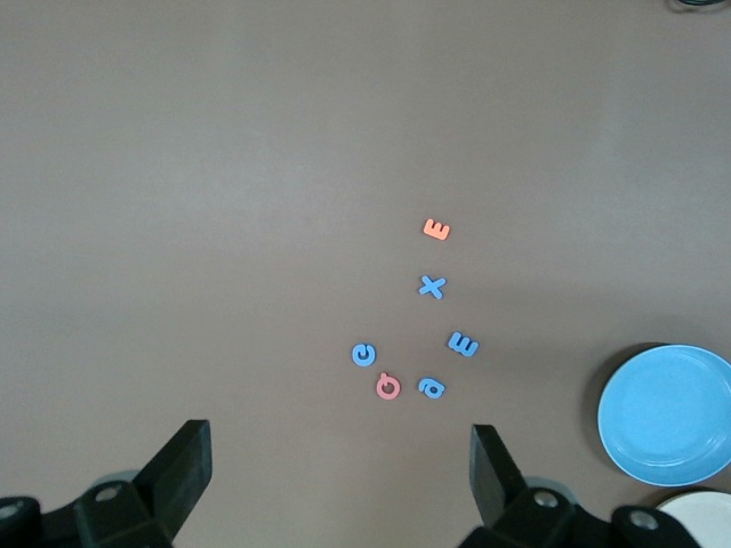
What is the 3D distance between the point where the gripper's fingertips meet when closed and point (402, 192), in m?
0.479

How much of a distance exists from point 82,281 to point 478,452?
2.215 ft

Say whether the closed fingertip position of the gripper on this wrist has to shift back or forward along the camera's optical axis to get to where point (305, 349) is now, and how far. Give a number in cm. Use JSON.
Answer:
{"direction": "forward", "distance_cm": 46.9}

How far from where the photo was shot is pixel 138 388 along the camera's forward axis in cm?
65.2

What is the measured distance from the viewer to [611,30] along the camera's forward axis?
0.570 metres

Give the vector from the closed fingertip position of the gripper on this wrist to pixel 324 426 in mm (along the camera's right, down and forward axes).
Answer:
(-54, 153, 479)

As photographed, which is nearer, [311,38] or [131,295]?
[311,38]

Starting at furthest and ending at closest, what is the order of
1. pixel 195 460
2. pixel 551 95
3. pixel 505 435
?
pixel 505 435 → pixel 551 95 → pixel 195 460

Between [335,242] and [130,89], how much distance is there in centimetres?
35.5

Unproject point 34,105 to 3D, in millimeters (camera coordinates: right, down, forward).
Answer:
(-471, -244, 619)

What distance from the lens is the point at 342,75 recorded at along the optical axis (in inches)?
23.35

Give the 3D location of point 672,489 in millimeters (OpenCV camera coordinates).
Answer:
(432, 300, 625)

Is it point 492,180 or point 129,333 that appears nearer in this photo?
point 492,180

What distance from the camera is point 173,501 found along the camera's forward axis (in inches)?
4.82

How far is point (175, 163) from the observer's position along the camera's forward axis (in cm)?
61.6

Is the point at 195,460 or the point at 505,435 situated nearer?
the point at 195,460

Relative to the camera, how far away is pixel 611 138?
583 mm

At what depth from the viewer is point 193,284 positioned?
0.632 m

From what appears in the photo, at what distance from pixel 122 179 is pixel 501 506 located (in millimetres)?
666

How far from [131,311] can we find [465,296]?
1.575ft

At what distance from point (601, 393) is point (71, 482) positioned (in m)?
0.799

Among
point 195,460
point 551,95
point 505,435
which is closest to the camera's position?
point 195,460

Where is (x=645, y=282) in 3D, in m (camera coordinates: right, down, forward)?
(0.377, 0.005, 0.599)

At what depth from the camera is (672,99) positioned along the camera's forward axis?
1.884 ft

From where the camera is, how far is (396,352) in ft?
2.055

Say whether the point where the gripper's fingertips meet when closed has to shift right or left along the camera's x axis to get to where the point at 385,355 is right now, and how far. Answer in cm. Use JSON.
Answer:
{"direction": "right", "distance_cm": 3.4}

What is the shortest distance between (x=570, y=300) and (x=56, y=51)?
79.0 centimetres
